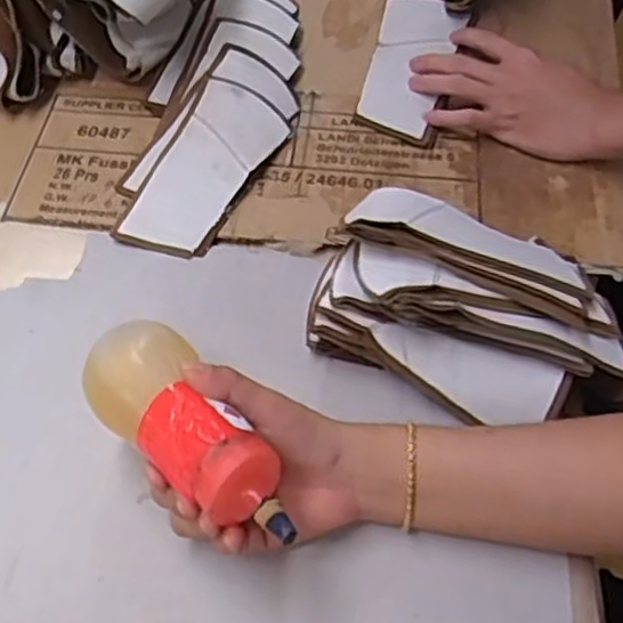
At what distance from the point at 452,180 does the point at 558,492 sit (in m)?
0.268

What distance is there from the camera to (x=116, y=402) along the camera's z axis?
0.444 meters

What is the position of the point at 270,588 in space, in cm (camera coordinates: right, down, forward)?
(-2.4, 15.2, 45.9)

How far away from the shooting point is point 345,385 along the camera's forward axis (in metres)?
0.527

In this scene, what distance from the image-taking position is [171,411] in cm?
41.8

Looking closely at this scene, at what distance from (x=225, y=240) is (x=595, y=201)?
282 mm

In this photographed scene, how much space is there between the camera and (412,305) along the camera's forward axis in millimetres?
484

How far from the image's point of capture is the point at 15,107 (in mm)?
649

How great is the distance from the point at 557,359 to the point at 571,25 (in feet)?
1.161

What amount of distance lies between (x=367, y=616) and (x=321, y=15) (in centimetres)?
49.4

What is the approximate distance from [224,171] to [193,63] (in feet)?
0.383

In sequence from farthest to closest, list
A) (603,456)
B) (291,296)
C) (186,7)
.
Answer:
(186,7), (291,296), (603,456)

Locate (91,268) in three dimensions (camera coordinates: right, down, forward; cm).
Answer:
(-16.2, -3.2, 57.5)

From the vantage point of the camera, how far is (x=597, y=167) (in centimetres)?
62.0

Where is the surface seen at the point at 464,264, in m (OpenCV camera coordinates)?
(0.096, -0.031, 0.507)

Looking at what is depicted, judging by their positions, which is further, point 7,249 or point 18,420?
point 7,249

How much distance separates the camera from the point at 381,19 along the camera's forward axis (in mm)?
692

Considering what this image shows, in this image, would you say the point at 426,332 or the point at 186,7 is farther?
the point at 186,7

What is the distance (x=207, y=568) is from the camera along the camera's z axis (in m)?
0.462

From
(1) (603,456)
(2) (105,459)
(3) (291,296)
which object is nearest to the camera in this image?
(1) (603,456)

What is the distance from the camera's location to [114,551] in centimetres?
46.8

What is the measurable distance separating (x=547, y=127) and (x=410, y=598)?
1.178ft
